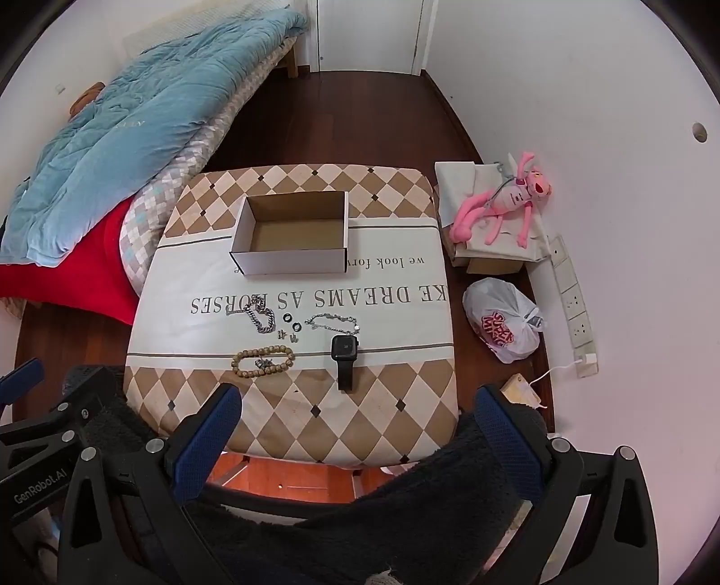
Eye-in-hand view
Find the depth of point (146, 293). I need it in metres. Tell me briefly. The depth of point (146, 293) is 0.427 metres.
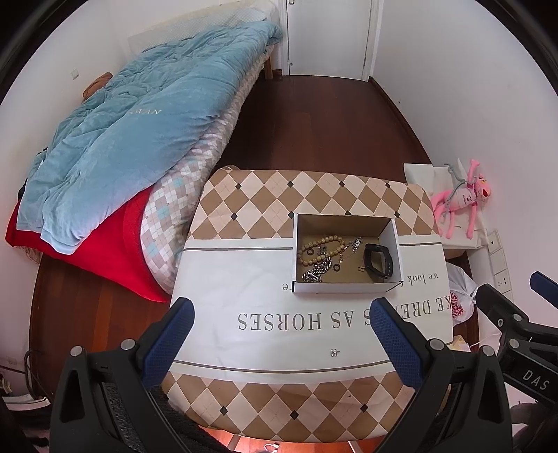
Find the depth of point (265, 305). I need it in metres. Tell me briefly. The depth of point (265, 305) is 0.361 metres.
